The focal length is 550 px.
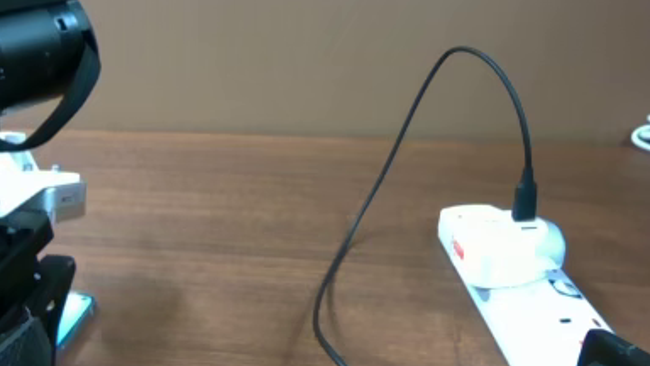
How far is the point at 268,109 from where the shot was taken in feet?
2.12

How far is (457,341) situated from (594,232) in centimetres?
19.1

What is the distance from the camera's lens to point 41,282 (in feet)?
0.91

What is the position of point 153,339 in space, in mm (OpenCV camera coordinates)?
(-110, 100, 356)

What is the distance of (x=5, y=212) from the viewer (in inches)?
11.20

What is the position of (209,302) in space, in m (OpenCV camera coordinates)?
(-0.081, 0.083, 0.388)

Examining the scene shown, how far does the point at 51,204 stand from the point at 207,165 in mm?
258

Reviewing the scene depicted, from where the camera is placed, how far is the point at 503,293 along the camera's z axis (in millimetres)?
358

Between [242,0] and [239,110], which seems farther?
[239,110]

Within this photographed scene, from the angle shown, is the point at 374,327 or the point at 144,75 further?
the point at 144,75

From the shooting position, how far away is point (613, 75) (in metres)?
0.61

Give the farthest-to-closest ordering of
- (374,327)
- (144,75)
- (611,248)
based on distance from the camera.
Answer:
(144,75), (611,248), (374,327)

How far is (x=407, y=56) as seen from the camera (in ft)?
2.00

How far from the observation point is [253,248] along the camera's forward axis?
447 millimetres

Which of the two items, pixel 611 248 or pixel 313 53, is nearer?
pixel 611 248

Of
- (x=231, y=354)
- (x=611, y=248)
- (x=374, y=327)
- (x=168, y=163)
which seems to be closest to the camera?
(x=231, y=354)

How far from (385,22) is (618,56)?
0.26 metres

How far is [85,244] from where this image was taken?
17.58 inches

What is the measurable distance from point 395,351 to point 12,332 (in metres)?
0.29

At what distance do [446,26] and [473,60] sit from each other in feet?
0.17

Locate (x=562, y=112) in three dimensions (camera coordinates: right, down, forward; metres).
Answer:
(0.274, -0.082, 0.634)

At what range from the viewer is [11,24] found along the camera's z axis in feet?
0.78

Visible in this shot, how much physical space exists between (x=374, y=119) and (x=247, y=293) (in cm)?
31.4
